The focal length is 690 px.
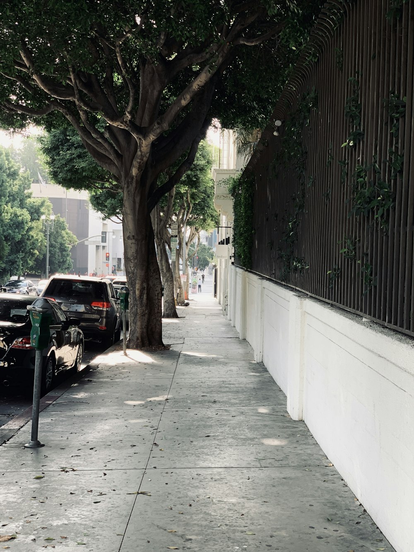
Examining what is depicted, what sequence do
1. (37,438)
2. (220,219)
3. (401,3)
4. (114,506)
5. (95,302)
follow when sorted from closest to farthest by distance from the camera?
(401,3), (114,506), (37,438), (95,302), (220,219)

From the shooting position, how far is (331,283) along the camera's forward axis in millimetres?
6344

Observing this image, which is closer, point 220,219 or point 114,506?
point 114,506

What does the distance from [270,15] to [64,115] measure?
283 inches

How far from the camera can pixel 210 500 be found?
201 inches

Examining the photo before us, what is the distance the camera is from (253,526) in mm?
4602

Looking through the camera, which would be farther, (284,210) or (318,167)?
(284,210)

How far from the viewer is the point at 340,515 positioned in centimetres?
480

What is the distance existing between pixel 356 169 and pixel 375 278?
34.8 inches

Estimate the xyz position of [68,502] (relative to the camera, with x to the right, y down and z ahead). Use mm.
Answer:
(-1026, 1678, 5078)

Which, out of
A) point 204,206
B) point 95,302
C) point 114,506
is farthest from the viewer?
point 204,206

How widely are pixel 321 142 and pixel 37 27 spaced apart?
6.93 metres

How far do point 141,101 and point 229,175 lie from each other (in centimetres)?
1626

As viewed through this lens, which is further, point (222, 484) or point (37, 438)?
point (37, 438)

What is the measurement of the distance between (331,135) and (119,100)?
1154 cm

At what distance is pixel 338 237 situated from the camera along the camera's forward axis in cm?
616

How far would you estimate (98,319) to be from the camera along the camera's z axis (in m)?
16.1

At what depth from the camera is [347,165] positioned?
227 inches

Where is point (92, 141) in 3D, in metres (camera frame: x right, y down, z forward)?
(-2.51, -2.97, 15.11)

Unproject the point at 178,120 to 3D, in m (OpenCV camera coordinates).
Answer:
(-0.76, -4.15, 18.27)

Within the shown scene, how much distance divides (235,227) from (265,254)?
8.88 meters

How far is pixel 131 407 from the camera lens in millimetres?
8578

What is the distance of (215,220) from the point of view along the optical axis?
46188mm
